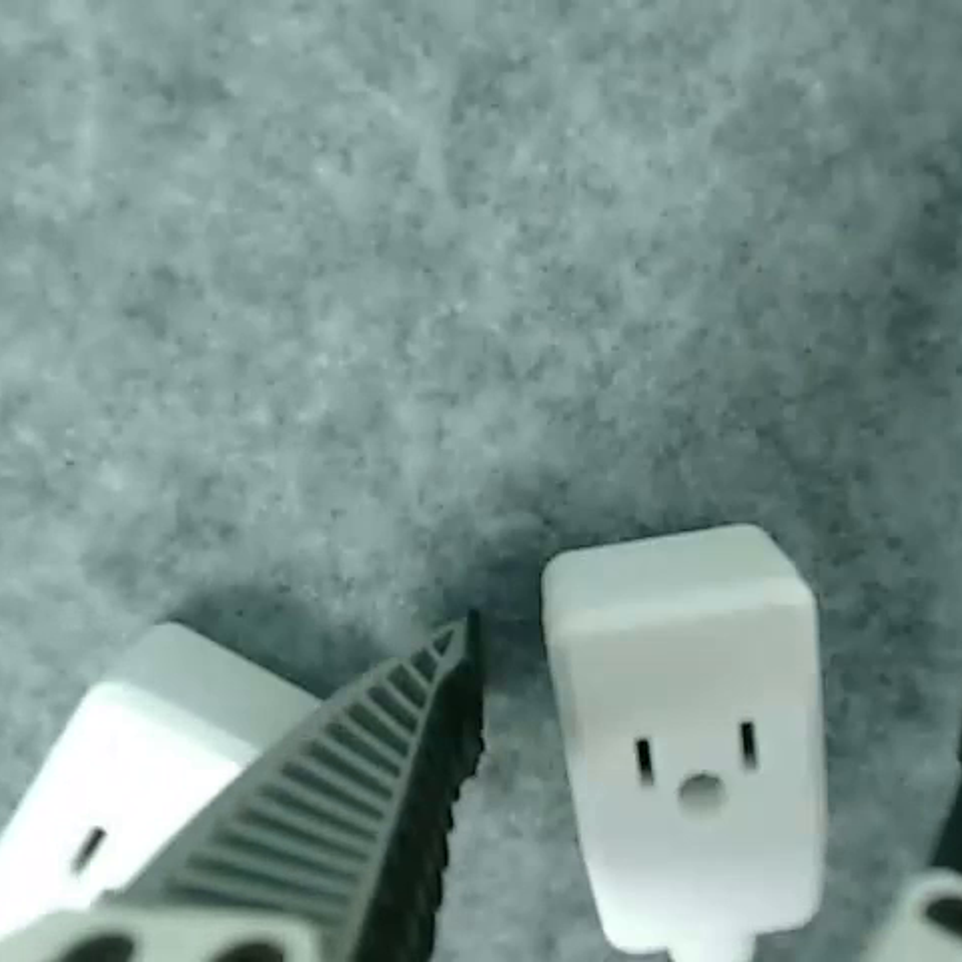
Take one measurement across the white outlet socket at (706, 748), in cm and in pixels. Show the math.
Real span ≈ 3.3 cm
Endpoints: (567, 770), (823, 730)
Apparent span = √((823 - 567)² + (770 - 730)²) = 259 px
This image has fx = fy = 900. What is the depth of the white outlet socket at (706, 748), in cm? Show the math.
Distance = focal length · real span / apparent span = 900 · 3.3 / 259 = 11.5 cm
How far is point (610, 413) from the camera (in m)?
0.121
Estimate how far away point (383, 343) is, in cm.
11.6
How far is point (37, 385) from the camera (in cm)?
11.6
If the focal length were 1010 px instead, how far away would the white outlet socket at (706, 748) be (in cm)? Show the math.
Distance = focal length · real span / apparent span = 1010 · 3.3 / 259 = 12.9 cm
